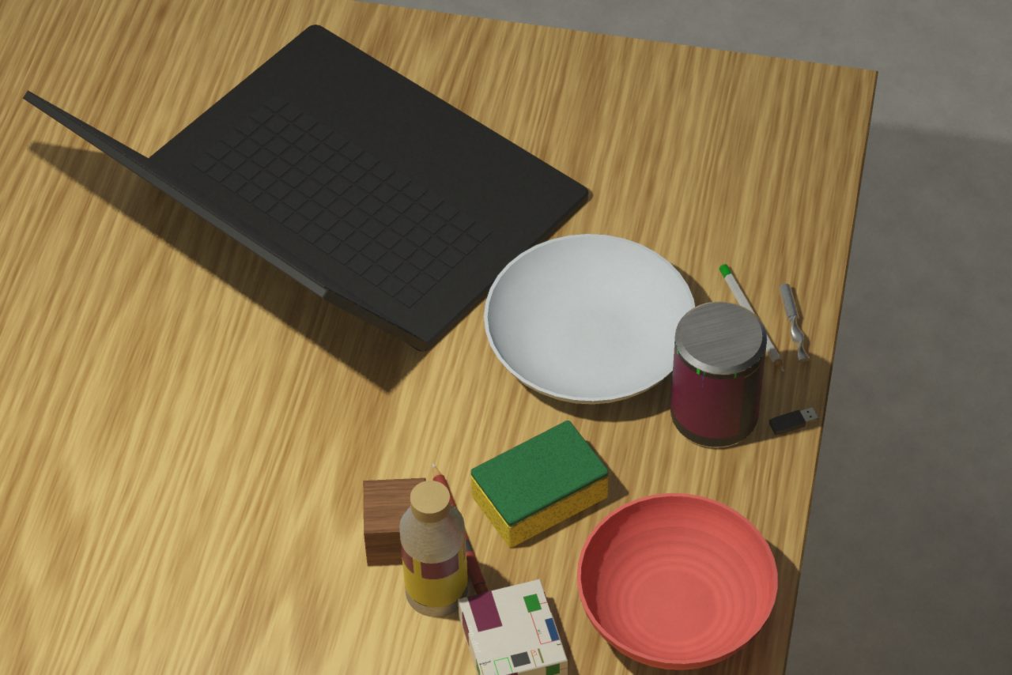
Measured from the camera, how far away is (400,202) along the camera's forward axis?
219.7cm

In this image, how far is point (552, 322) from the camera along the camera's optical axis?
83.58 inches

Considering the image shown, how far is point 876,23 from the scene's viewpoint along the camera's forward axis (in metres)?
3.42

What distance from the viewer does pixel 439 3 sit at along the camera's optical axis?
346.3 centimetres

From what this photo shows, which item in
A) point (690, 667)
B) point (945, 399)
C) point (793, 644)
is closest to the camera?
point (690, 667)

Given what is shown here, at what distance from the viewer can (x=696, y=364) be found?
1963 millimetres

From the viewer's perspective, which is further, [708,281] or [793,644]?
[793,644]

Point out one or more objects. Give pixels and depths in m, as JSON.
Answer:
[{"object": "bottle", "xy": [433, 551], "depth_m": 1.874}]

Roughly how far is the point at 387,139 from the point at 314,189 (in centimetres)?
8.8

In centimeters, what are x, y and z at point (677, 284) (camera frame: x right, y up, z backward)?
(14.7, 4.6, -210.6)

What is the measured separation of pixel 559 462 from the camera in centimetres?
199.1

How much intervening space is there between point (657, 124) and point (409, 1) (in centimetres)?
126.0

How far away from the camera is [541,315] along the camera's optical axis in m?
2.13

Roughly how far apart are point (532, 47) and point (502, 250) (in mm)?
261

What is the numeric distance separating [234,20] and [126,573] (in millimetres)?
625

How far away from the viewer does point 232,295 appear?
84.73 inches

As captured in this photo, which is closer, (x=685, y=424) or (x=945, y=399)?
(x=685, y=424)

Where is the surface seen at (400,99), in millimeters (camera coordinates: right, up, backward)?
(-98, 221, -2276)
